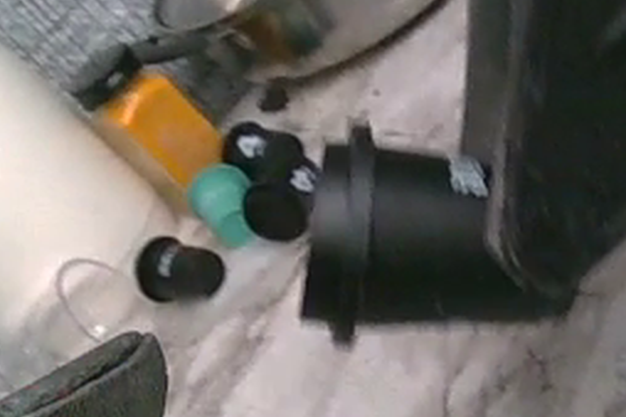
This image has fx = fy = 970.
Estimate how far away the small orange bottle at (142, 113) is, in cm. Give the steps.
Real span ≈ 8.4 cm
Endpoints: (89, 61), (199, 170)
Span in the image = √((199 − 89)² + (170 − 61)²) = 155 px
Distance = focal length × real span / span in the image = 970 × 8.4 / 155 = 52.6 cm
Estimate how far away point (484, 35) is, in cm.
15.9
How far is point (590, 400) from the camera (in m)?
0.323
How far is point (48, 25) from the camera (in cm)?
66.5
